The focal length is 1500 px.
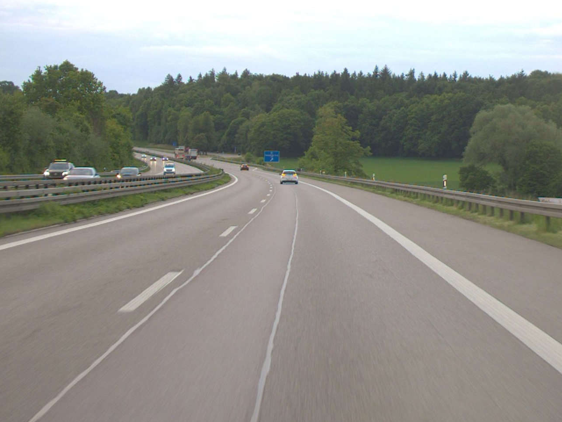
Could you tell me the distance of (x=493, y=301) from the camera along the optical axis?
1702cm

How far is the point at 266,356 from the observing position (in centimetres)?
1201

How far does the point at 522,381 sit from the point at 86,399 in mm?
3121

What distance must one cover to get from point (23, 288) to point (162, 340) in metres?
5.82

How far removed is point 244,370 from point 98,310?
492cm

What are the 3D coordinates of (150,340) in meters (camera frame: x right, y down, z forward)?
(-1.14, 1.13, 13.30)

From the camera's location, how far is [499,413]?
929cm

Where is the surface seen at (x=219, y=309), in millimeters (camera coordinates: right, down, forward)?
(-651, 1040, 15981)

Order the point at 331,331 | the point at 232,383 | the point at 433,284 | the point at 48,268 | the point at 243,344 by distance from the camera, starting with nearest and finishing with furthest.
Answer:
the point at 232,383, the point at 243,344, the point at 331,331, the point at 433,284, the point at 48,268

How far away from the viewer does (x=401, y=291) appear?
18316 mm

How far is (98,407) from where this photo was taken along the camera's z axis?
31.3 ft

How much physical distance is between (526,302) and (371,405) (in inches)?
298

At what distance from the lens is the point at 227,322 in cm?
1475

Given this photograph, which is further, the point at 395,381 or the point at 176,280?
the point at 176,280

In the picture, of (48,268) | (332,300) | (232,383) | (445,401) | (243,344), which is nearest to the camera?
(445,401)

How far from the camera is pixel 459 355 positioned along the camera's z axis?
1216 cm

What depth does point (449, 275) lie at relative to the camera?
21.0 meters

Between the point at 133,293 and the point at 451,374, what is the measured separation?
24.4 ft

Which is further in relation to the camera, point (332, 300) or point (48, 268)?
point (48, 268)

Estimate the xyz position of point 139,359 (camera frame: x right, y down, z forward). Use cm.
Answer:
(-111, 116, 1187)

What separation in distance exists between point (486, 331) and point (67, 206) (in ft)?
99.2

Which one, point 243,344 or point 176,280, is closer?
point 243,344

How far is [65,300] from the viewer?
55.7 feet
